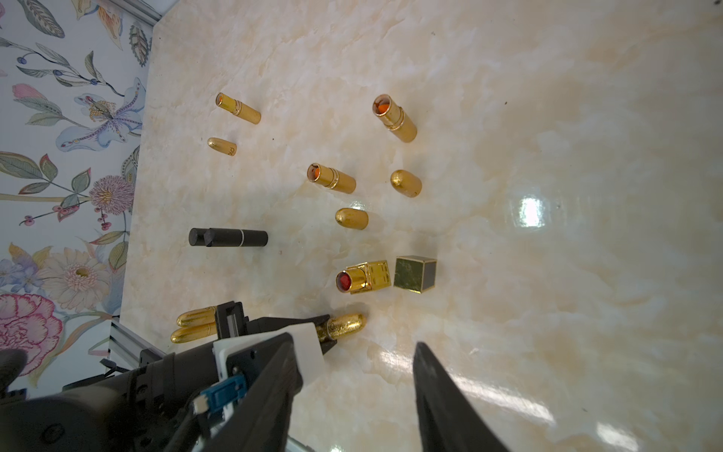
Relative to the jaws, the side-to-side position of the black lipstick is 5.8 inches to the left.
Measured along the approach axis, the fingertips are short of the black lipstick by 7.5 inches.
